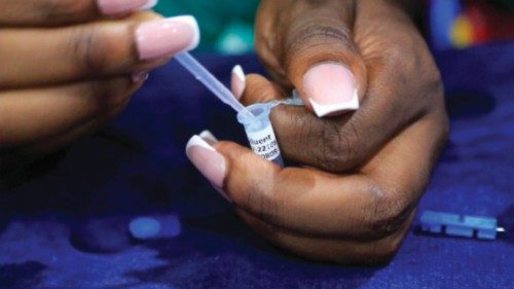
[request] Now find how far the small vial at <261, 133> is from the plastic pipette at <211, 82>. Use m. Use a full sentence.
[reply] Going straight from the plastic pipette at <211, 82> to the small vial at <261, 133> covers 0.023 meters.
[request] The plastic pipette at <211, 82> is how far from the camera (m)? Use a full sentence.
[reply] Looking through the camera, the plastic pipette at <211, 82> is about 0.373 meters away.
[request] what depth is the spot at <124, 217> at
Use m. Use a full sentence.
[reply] The spot at <124, 217> sits 0.406 meters from the camera.
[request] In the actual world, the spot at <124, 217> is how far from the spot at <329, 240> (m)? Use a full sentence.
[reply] The segment joining the spot at <124, 217> and the spot at <329, 240> has a length of 0.079 meters.
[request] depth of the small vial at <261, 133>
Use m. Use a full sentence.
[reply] The distance between the lens and the small vial at <261, 133> is 0.372 meters.
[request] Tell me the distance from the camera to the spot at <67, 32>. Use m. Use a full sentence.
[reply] Along the camera's viewing axis, the spot at <67, 32> is 0.341 meters out.
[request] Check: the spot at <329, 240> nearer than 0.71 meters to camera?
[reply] yep
